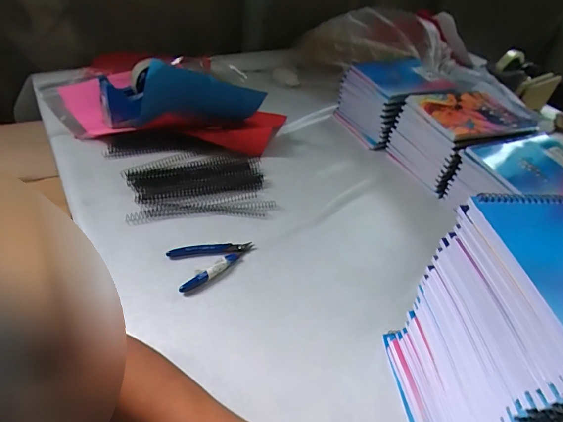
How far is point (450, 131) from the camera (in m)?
0.691
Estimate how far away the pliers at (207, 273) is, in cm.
52.2
